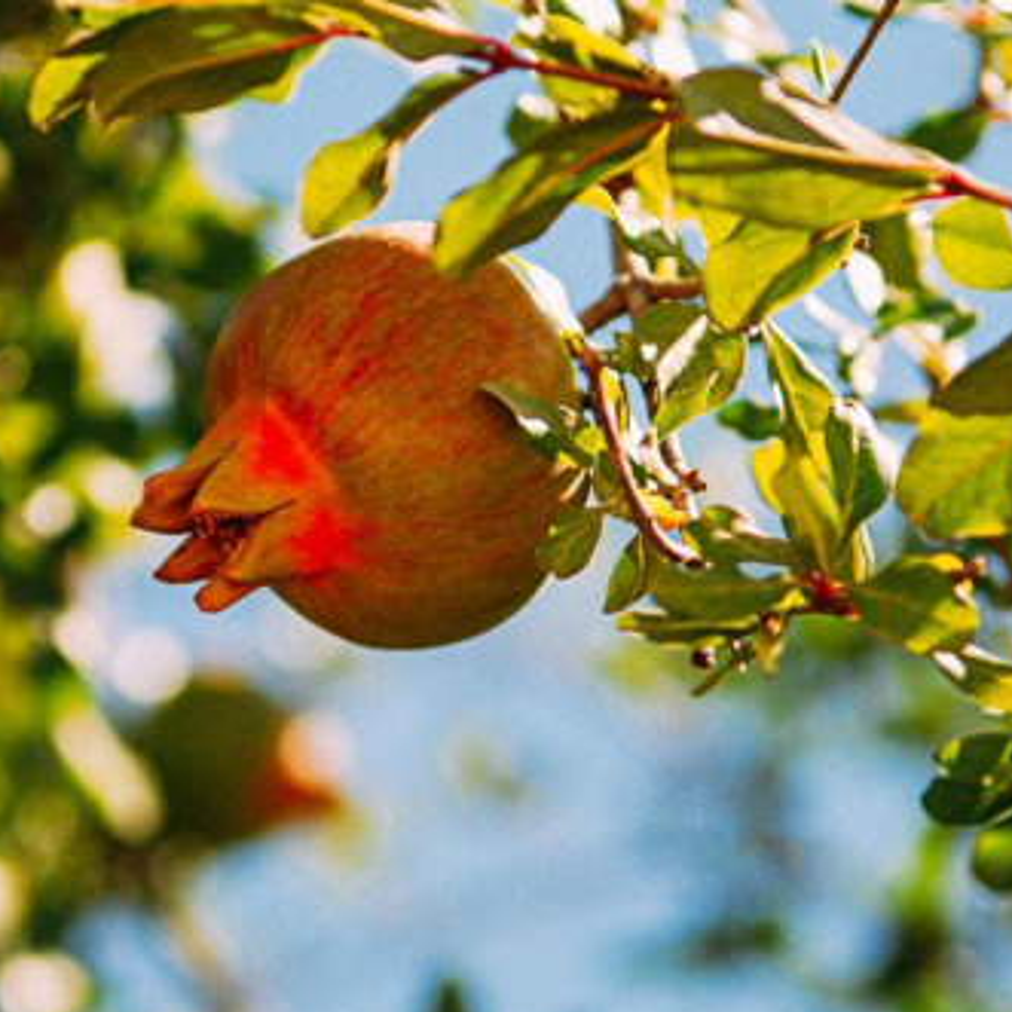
Q1. Can you tell how far the pomegranate at (371,447) is from the camera? Tell me briefly.
A1. Looking through the camera, the pomegranate at (371,447) is about 20.1 inches away.

Q2. i wonder if the pomegranate at (371,447) is wider than 7 inches
A2. nope

